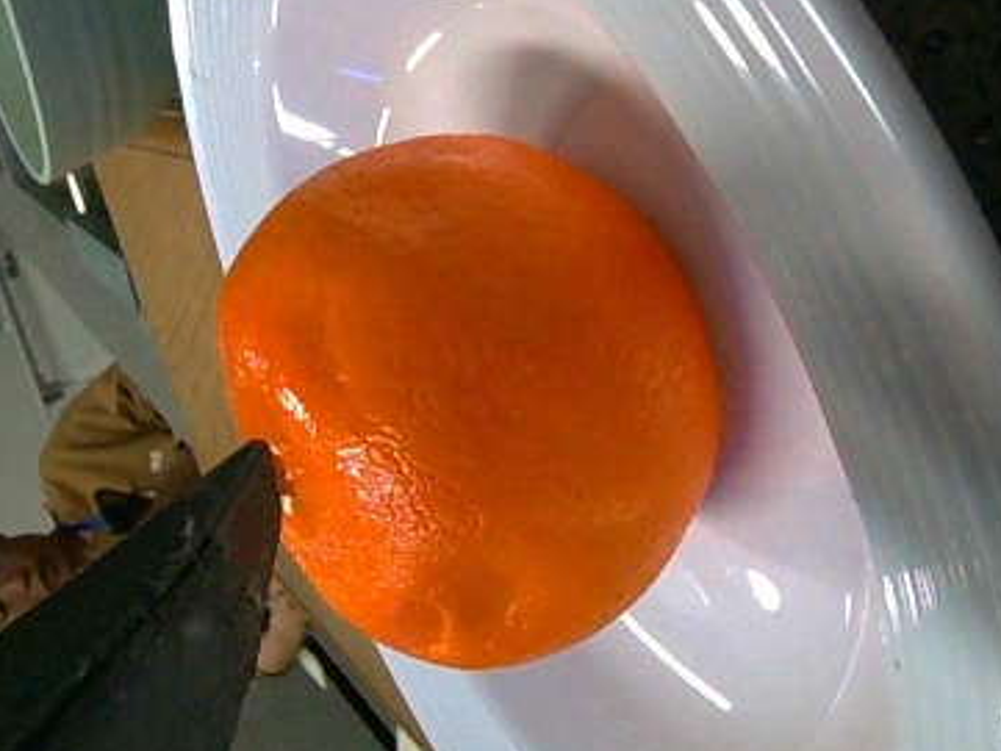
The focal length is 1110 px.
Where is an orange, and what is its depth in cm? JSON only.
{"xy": [469, 361], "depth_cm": 12.6}
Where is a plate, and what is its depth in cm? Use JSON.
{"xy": [958, 730], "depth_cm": 9.1}
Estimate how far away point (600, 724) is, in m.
0.192
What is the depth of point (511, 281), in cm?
13.1
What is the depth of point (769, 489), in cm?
15.2
